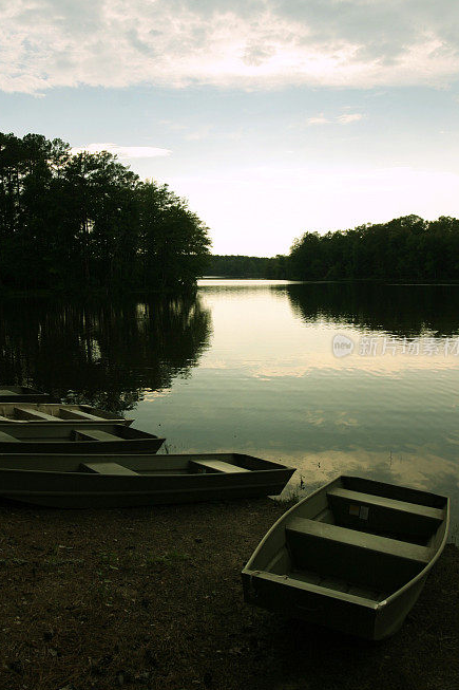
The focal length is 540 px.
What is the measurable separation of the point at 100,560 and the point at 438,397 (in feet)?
42.8

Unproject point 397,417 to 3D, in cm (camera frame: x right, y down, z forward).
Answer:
(453, 197, 1466)

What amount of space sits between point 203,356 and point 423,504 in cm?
1889

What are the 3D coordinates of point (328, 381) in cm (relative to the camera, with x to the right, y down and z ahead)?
(358, 134, 1956)

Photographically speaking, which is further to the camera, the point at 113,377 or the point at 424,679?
the point at 113,377

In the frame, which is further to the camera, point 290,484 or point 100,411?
point 100,411

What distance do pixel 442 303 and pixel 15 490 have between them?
60549 millimetres

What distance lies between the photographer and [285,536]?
5.86 m

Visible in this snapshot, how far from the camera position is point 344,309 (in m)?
57.9

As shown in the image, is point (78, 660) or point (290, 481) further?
point (290, 481)

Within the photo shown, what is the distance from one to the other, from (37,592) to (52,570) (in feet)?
1.71

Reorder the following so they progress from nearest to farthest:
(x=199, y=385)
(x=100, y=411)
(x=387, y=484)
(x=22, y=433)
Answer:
(x=387, y=484) < (x=22, y=433) < (x=100, y=411) < (x=199, y=385)

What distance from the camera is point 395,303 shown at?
64698 millimetres

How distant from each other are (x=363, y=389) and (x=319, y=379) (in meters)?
2.09

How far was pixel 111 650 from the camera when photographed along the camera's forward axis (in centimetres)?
493

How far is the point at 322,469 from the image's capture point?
10970 millimetres

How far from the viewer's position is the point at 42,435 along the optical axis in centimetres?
1048

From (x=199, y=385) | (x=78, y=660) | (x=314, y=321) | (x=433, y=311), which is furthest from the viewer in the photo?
(x=433, y=311)

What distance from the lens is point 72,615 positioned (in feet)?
17.7

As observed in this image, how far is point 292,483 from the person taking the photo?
34.0 ft

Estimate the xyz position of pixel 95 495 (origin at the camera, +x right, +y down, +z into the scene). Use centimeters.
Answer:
(-208, 233, 832)

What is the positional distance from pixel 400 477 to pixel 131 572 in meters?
6.11

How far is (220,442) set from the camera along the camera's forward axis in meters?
12.8
